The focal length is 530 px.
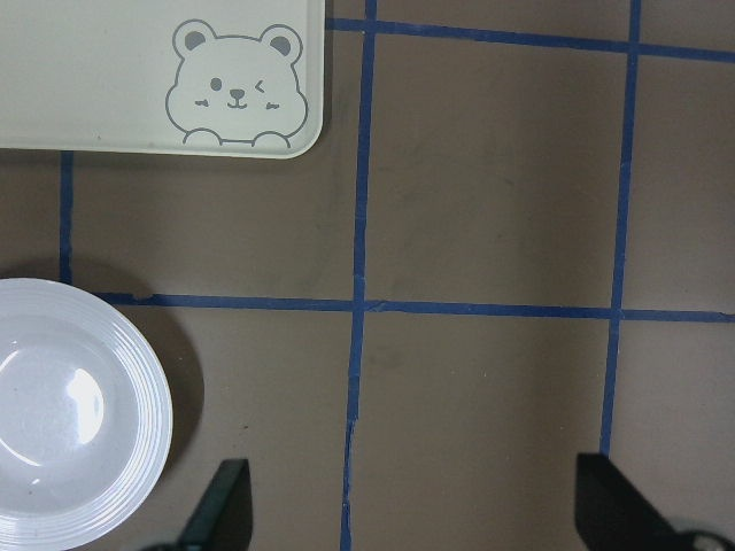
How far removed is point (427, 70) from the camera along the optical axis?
458 millimetres

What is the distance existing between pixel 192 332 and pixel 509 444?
0.301m

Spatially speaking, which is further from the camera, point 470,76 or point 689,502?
point 689,502

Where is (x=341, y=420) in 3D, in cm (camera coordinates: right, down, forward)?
(-2.5, 12.9, 47.5)

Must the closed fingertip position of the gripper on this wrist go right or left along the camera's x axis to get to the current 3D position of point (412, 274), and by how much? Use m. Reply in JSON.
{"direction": "right", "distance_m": 0.026}

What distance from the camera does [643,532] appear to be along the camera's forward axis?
0.364ft

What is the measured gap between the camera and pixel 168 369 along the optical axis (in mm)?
458

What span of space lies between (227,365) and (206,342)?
0.089ft

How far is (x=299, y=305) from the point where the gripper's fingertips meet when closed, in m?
0.314

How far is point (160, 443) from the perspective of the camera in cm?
42.9

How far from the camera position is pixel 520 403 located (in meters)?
0.489

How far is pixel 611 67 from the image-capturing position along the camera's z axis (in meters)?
0.473

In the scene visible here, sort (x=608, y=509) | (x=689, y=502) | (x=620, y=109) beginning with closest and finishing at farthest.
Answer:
1. (x=608, y=509)
2. (x=620, y=109)
3. (x=689, y=502)

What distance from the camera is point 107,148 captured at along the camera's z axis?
437 millimetres

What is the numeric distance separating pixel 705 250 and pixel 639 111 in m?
0.143

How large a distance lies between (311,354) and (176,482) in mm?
163

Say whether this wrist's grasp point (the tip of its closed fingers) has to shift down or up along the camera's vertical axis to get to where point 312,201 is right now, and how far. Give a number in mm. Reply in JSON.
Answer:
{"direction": "up", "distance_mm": 121}

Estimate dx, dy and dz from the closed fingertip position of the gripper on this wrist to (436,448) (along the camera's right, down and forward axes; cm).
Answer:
(4.9, 9.9, 32.4)

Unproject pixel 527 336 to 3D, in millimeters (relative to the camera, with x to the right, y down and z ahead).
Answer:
(143, 56, 484)

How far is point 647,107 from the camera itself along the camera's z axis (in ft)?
1.569

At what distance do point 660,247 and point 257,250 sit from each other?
1.195 feet

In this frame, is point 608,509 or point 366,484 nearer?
point 608,509

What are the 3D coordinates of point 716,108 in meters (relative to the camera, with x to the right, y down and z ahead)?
(0.316, -0.153, 0.484)

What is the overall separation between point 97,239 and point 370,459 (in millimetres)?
302

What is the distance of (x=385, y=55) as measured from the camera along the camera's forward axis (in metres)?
0.454

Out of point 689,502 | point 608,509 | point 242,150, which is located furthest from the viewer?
point 689,502

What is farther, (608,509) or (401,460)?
(401,460)
